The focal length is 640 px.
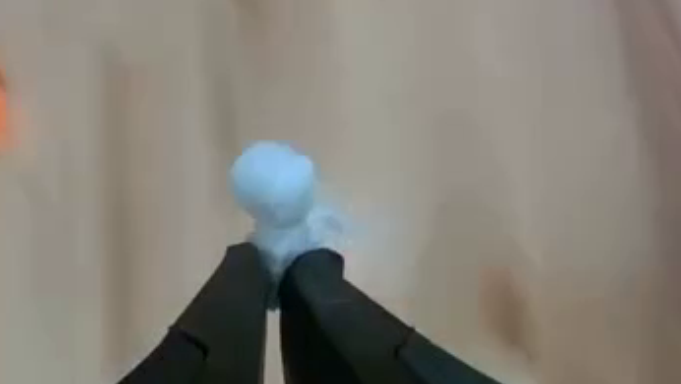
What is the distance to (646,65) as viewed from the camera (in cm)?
18.7

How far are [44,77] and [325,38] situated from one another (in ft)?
0.35

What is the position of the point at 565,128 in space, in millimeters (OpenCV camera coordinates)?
(60, -17, 189)

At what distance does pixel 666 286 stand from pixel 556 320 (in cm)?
2.7

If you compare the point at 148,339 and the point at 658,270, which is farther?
the point at 148,339

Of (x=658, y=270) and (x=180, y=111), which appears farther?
(x=180, y=111)

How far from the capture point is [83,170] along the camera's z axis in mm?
218

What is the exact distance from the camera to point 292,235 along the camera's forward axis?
101 millimetres

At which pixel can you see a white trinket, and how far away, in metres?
(272, 193), 0.097 metres

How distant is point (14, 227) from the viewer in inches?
8.69

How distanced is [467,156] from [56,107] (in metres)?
0.14

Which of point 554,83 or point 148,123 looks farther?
point 148,123

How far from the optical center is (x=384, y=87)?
200 mm

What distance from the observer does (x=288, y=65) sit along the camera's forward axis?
0.21 metres

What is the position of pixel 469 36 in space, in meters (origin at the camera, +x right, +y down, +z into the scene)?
(0.037, -0.046, 0.197)

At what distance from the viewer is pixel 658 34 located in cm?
18.8

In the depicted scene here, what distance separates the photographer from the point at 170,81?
21.5 centimetres

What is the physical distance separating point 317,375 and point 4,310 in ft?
0.60
